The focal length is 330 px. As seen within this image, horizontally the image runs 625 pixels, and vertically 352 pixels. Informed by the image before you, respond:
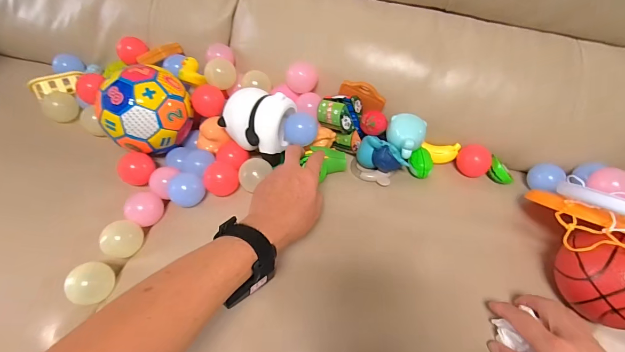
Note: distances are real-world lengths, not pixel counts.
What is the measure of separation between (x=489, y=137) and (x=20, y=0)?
0.98 m

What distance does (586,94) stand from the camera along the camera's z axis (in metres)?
0.52

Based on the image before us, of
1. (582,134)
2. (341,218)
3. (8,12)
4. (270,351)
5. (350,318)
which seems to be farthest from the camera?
(8,12)

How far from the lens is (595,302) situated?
0.38 m

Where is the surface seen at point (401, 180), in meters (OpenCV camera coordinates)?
(0.146, 0.008, 0.542)

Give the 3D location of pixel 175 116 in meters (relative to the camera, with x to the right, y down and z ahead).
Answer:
(-0.219, -0.096, 0.534)

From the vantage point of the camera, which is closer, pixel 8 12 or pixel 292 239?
pixel 292 239

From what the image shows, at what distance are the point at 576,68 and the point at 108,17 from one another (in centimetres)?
85.4

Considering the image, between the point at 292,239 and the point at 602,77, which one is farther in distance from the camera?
the point at 602,77

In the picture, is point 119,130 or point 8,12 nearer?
point 119,130

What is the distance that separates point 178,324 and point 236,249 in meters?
0.08

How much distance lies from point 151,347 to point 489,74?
0.57 metres

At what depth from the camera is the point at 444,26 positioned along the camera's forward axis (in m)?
0.55

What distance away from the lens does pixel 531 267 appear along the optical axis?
44.8 cm

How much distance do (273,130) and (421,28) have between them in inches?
11.99

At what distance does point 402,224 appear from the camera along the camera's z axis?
478mm

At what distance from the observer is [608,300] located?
36.0cm

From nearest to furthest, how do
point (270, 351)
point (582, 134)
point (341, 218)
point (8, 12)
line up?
point (270, 351) → point (341, 218) → point (582, 134) → point (8, 12)

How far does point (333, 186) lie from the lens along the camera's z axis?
0.52 meters

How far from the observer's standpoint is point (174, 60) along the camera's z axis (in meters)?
0.61

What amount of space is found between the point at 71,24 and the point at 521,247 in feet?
3.01

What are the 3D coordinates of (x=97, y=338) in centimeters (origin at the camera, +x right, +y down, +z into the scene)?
(-14.6, 11.1, 23.0)

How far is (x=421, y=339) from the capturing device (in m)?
0.40
